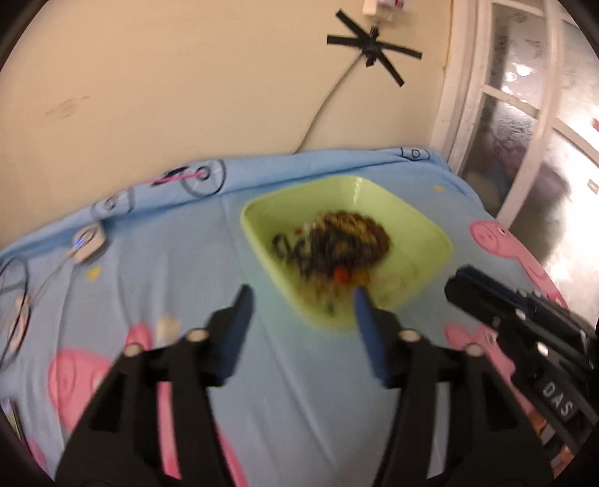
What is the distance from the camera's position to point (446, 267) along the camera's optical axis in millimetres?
244

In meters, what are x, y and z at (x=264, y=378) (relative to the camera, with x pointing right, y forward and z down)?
(-0.030, 0.155, 0.110)

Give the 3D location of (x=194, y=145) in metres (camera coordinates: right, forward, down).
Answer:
(-0.163, 0.302, -0.139)

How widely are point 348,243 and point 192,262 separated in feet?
0.57

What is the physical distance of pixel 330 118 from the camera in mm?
367

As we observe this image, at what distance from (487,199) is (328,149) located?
434 millimetres

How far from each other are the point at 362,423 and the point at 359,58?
48.7 centimetres

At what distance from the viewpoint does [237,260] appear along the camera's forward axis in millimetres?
243

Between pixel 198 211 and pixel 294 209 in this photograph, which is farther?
pixel 198 211

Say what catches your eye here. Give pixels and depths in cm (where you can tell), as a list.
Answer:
- blue cartoon-pig sheet [262, 375]: 15.7 cm
- light green tray [431, 232]: 22.1 cm
- glass door [524, 131]
- cream wall [187, 94]: 24.8 cm
- taped cable [371, 41]

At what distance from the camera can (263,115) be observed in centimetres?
31.9

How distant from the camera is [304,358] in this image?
0.17m

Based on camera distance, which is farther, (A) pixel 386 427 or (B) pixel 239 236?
(B) pixel 239 236

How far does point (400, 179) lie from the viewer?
1.271ft

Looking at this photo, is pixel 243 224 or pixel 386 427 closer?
pixel 386 427

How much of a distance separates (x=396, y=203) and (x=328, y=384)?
20.7 cm

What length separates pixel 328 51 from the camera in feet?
0.92

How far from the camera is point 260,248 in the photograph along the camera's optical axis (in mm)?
186
